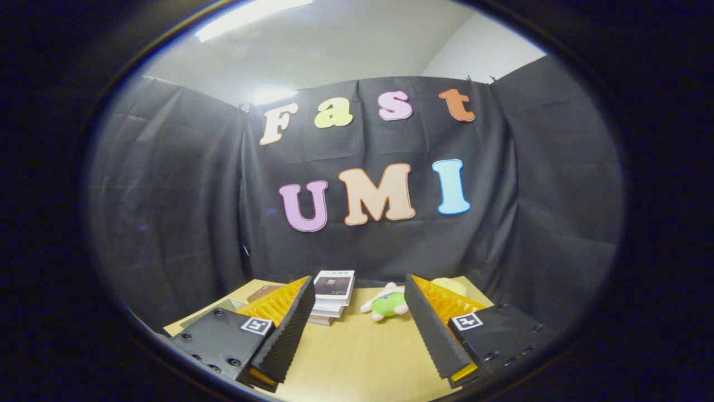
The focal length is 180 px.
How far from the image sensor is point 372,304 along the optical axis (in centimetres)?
55.2

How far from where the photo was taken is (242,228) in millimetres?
1017

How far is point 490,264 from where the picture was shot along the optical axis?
77.9 cm

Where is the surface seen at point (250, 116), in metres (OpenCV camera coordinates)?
(-0.896, -0.853, 1.103)

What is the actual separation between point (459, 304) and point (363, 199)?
86.8 cm

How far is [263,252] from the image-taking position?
3.402ft

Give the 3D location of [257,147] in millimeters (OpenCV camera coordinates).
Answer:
(-727, -490, 1069)

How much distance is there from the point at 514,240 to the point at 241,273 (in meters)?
1.625

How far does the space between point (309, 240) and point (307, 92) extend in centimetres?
117.8

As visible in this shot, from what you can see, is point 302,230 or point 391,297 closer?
point 391,297

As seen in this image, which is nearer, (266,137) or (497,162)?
(497,162)

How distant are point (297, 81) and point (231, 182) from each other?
1.057m

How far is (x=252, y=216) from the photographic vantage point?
103.2 centimetres

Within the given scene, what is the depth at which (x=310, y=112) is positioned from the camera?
1.015 m

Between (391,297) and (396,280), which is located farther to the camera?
(396,280)

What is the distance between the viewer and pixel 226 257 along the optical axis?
2.724 feet

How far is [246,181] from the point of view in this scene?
1.034m
